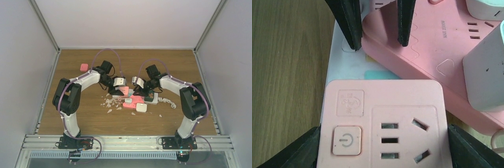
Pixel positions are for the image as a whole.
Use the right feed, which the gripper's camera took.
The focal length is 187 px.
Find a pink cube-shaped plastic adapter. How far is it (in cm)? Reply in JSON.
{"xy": [384, 130], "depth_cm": 8.4}
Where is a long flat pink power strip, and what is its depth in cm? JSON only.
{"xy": [432, 45], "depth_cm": 13.6}
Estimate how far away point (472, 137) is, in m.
0.076
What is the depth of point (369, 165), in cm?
7.9
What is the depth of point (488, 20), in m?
0.147
